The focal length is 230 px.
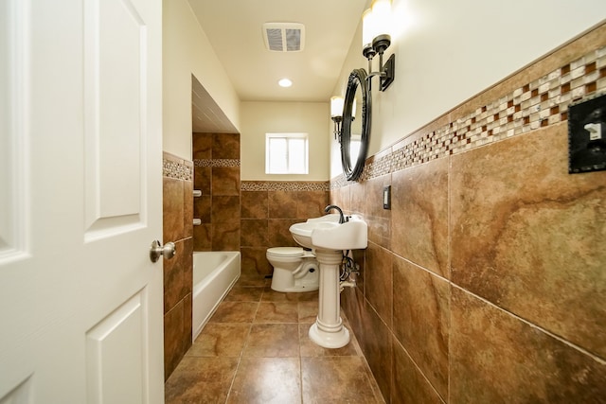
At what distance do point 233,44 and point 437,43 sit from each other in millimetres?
1685

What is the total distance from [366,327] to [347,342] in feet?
0.93

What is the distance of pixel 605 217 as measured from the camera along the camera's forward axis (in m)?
0.38

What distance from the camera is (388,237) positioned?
3.75 ft

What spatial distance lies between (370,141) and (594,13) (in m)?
1.06

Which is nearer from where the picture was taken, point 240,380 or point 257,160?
point 240,380

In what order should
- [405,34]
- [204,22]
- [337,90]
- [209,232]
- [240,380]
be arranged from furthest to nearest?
[209,232] > [337,90] > [204,22] > [240,380] > [405,34]

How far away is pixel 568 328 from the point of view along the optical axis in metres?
0.42

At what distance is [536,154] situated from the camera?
18.6 inches

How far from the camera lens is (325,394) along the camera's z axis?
120 centimetres

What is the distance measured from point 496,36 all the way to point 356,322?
1.65 m

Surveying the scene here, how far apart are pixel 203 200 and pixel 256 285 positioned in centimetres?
122

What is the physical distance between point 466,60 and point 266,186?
2.51 m

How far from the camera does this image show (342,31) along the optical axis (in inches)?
68.4

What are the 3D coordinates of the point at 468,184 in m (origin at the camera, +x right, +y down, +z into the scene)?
(0.46, -0.05, 0.64)

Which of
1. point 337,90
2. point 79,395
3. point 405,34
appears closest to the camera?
point 79,395

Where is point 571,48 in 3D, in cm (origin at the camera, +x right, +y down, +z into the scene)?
(48, -27, 42)

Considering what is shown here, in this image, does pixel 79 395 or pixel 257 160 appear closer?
pixel 79 395

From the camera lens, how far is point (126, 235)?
1.95ft

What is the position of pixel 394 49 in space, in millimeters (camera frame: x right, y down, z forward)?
(435, -726, 1111)

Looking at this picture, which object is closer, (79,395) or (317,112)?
(79,395)

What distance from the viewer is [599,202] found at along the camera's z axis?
1.25 feet

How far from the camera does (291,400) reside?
1.16m
